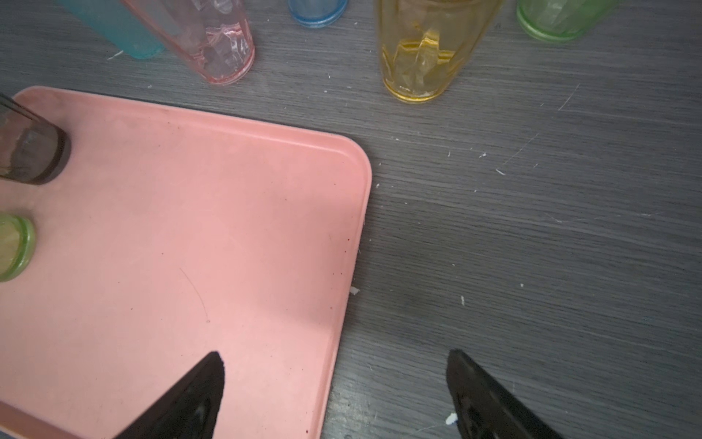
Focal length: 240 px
To tow the short pink faceted tumbler at (201, 29) further from the centre of the photo, which side of it should the rope be tied to, left or right? Return JSON.
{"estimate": "left"}
Would the part of the salmon-pink tray at (198, 215) survive a crop that discards the left half of the image? Return JSON.
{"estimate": "no"}
If the short pink faceted tumbler at (201, 29) were pushed directly toward the centre of the photo, which way would it move in the image, right or left? Return JSON.
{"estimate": "right"}
